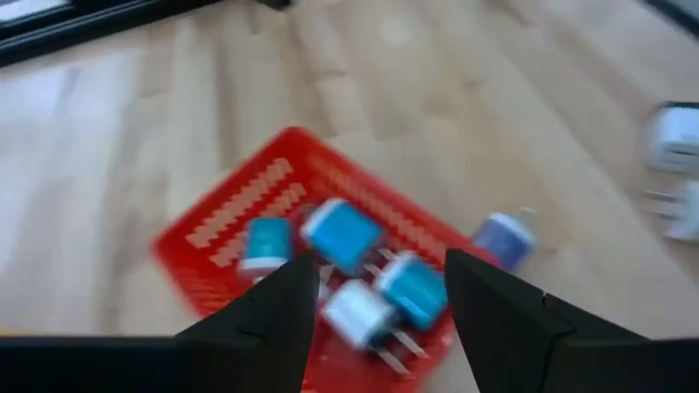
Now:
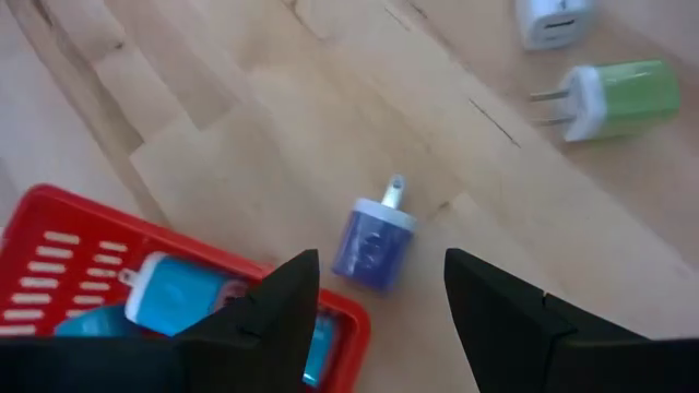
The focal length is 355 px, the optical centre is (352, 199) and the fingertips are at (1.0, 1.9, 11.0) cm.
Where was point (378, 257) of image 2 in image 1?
[508, 246]
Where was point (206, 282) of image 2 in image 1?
[368, 227]
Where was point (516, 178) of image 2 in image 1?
[616, 249]
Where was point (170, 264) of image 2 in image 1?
[346, 210]
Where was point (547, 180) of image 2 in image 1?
[643, 259]
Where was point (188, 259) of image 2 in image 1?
[359, 209]
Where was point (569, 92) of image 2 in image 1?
[680, 200]
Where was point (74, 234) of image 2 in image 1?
[292, 166]
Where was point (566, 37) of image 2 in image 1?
[682, 164]
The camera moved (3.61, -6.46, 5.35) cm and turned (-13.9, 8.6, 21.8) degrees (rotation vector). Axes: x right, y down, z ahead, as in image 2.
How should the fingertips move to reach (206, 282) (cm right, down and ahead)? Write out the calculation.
Match in image 1: (368, 227)
Lens distortion: small
Without the rotation = (368, 227) rotated by (13.9, -8.6, -21.8) degrees = (308, 144)
Shift in y = 144 - 282 = -138 px
Pixels from centre = 144 - 199 = -55 px
Depth = (focal length * move down - pixels from centre * move ahead) / shift = (355 * (-6.46) - (-55) * 5.35) / (-138) = (-2293.3 - (-294.25)) / (-138) = -1999.05 / (-138) = 14.5 cm
Right of the camera = (x - centre x) * depth / focal length = (206 - 352) * 14.5 / 355 = -6.0 cm
Down from the camera = (y - centre y) * depth / focal length = (282 - 199) * 14.5 / 355 = 3.4 cm
From the fingertips = (right, down, depth) - fingertips = (-6.0, 3.4, 14.5) - (1.0, 1.9, 11.0) = (-7.0, 1.5, 3.5) cm
Is that point where the fingertips would close? no
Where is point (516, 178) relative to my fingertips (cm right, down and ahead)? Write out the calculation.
Match in image 1: (616, 249)
Lens distortion: small
Without the rotation = (616, 249) rotated by (13.9, -8.6, -21.8) degrees = (532, 78)
Shift in y = 78 - 178 = -100 px
Pixels from centre = 78 - 199 = -121 px
Depth = (focal length * move down - pixels from centre * move ahead) / shift = (355 * (-6.46) - (-121) * 5.35) / (-100) = (-2293.3 - (-647.35)) / (-100) = -1645.95 / (-100) = 16.5 cm
Right of the camera = (x - centre x) * depth / focal length = (516 - 352) * 16.5 / 355 = 7.6 cm
Down from the camera = (y - centre y) * depth / focal length = (178 - 199) * 16.5 / 355 = -1.0 cm
From the fingertips = (right, down, depth) - fingertips = (7.6, -1.0, 16.5) - (1.0, 1.9, 11.0) = (6.6, -2.9, 5.5) cm
Is that point where the fingertips would close? no
